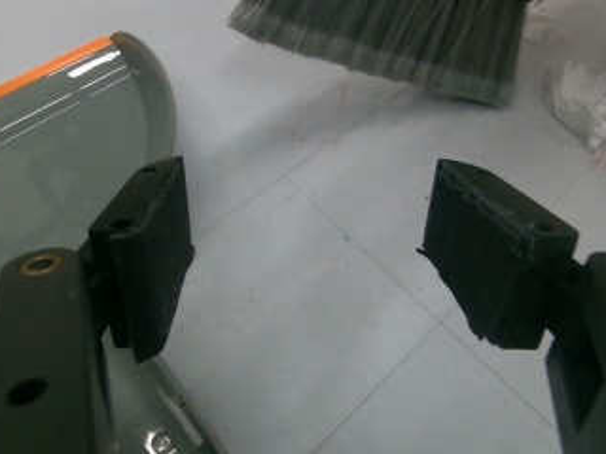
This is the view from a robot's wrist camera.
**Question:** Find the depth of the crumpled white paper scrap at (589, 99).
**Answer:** About 20.4 cm from the camera.

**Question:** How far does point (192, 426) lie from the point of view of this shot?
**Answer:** It's roughly 13.6 cm from the lens.

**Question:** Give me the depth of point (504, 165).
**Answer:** I'd estimate 19.9 cm.

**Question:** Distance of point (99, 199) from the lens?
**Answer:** That's 18.3 cm.

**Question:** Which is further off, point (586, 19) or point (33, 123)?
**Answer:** Point (586, 19) is more distant.

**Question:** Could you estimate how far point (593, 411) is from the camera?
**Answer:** It's roughly 6.1 cm from the lens.

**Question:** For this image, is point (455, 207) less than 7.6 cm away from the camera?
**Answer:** no

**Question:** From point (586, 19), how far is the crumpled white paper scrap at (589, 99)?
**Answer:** I get 8.6 cm.

